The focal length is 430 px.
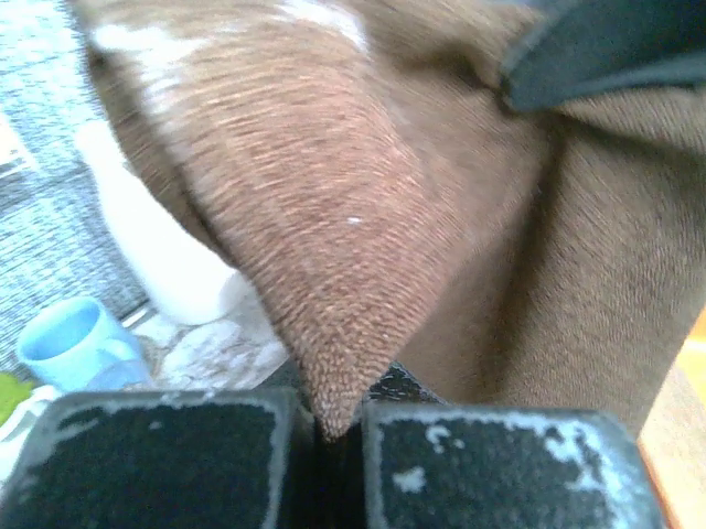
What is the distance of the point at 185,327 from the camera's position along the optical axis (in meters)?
0.554

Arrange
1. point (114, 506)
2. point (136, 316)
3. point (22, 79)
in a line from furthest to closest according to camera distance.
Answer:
point (136, 316) → point (22, 79) → point (114, 506)

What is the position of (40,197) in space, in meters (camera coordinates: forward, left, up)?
(0.500, 0.366, 0.080)

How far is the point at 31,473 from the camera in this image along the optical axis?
31 millimetres

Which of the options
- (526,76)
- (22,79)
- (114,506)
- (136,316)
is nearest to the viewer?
(114,506)

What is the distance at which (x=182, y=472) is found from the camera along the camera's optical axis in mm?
31

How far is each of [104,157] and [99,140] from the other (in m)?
0.019

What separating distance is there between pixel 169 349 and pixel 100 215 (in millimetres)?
198

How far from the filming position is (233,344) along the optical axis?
522mm

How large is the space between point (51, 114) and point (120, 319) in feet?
0.907

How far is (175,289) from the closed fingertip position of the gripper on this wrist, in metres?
0.414

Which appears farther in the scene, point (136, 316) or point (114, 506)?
point (136, 316)

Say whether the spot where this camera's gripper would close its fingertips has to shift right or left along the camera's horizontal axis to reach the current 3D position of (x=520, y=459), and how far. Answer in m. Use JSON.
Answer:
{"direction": "right", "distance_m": 0.018}

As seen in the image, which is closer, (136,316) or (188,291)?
(188,291)

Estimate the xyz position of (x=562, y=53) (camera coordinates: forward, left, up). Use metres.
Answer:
(0.100, -0.049, 0.050)

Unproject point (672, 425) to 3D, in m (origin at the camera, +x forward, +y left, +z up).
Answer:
(0.323, -0.242, -0.121)

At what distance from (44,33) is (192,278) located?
0.296 meters

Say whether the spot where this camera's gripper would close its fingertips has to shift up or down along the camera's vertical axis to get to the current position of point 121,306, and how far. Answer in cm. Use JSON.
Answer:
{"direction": "down", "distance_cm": 4.0}

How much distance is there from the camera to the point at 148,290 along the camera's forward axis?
1.741 feet

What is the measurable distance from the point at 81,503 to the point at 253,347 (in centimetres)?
50.1

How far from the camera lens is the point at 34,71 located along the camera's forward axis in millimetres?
452

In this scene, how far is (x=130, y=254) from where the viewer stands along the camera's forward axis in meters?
0.483

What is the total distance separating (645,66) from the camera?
0.335 ft

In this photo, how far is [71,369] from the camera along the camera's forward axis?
0.433 meters

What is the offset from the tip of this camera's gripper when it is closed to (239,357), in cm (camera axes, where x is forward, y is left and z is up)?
(35.7, 12.6, -9.0)

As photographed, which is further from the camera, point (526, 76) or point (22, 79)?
point (22, 79)

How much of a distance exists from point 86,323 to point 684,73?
55.3 cm
